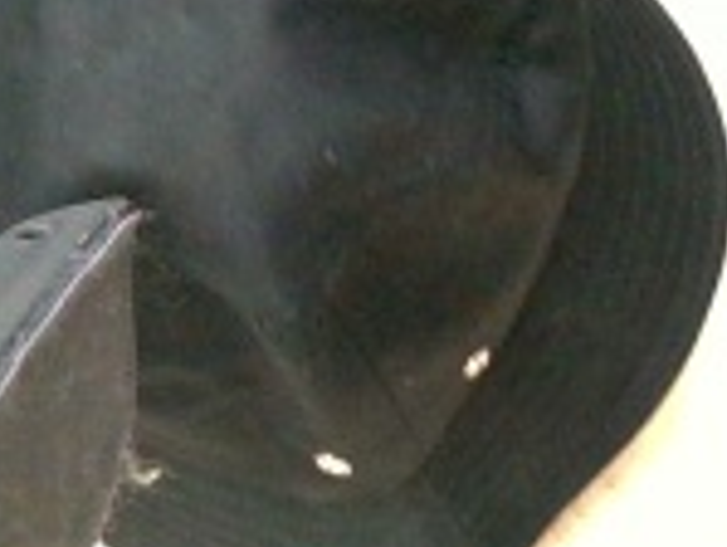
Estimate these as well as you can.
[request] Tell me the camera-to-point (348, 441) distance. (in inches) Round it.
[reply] Around 9 in
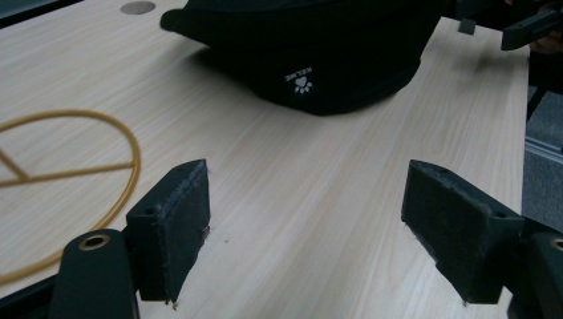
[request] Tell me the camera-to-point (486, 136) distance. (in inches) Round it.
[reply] Around 11 in
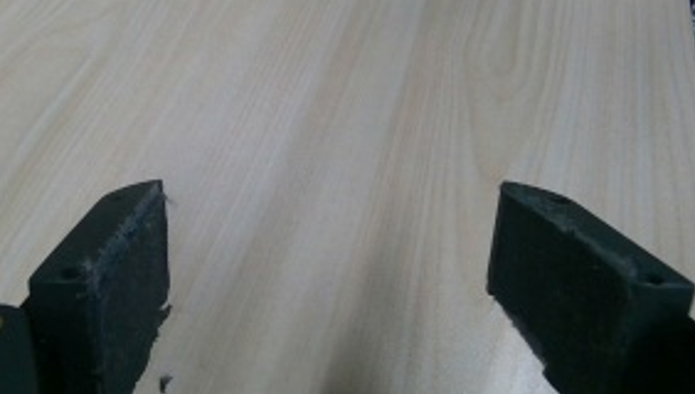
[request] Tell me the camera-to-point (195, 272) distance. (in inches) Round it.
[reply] Around 6 in
